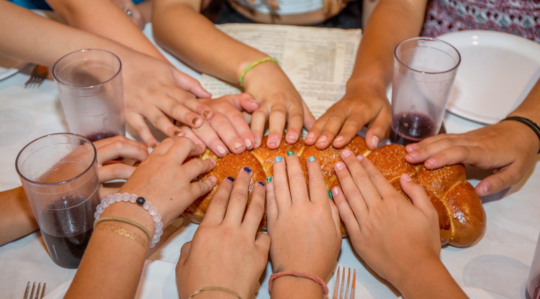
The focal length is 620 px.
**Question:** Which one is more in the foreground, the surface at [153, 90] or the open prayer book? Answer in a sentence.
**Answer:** Between the open prayer book and the surface at [153, 90], the nearer to the camera turns out to be the surface at [153, 90].

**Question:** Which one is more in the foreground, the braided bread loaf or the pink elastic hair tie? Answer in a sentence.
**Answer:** Between the pink elastic hair tie and the braided bread loaf, the nearer to the camera turns out to be the pink elastic hair tie.

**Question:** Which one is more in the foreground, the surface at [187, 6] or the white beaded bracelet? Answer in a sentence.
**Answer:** Between the white beaded bracelet and the surface at [187, 6], the nearer to the camera turns out to be the white beaded bracelet.

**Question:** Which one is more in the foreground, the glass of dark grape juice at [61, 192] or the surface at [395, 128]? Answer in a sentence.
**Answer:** Between the surface at [395, 128] and the glass of dark grape juice at [61, 192], the nearer to the camera turns out to be the glass of dark grape juice at [61, 192].

